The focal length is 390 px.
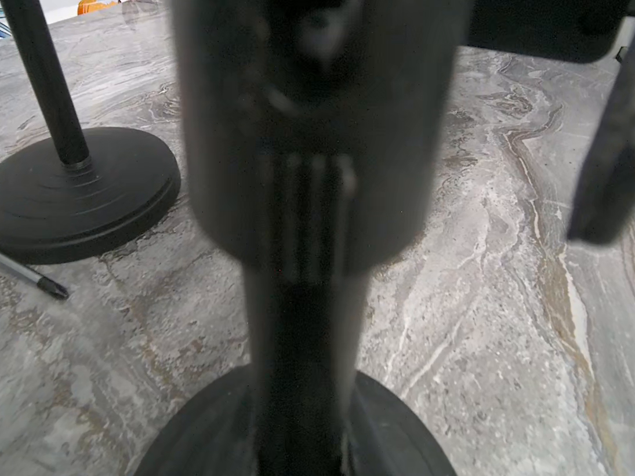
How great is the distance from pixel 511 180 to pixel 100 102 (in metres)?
0.341

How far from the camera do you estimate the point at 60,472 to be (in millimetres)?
139

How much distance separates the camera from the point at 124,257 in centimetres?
20.6

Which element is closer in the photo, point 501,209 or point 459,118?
point 501,209

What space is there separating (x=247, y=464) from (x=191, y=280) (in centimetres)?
13.7

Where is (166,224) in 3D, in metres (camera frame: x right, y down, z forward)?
(-0.088, -0.008, 0.224)

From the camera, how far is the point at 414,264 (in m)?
0.215

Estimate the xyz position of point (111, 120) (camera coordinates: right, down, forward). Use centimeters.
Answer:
(-17.1, -9.1, 30.7)

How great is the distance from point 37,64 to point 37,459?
16.4 cm

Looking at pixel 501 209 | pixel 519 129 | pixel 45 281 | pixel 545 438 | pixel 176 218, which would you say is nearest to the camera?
pixel 545 438

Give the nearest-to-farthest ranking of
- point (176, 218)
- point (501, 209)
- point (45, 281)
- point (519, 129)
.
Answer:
point (45, 281)
point (176, 218)
point (501, 209)
point (519, 129)

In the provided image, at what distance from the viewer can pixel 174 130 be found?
30.0cm

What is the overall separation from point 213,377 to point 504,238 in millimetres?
175

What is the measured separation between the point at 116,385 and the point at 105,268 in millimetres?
63

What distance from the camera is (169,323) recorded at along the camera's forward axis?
0.180m

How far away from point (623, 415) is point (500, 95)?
29.4cm

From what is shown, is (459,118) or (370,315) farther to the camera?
(459,118)

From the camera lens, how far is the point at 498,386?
6.73 inches

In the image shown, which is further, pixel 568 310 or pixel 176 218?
pixel 176 218

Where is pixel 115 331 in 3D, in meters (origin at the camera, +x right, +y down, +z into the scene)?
(-0.090, 0.038, 0.176)

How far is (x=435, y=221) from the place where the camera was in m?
0.240

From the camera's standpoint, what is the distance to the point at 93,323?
0.585 feet

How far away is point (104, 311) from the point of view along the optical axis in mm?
182
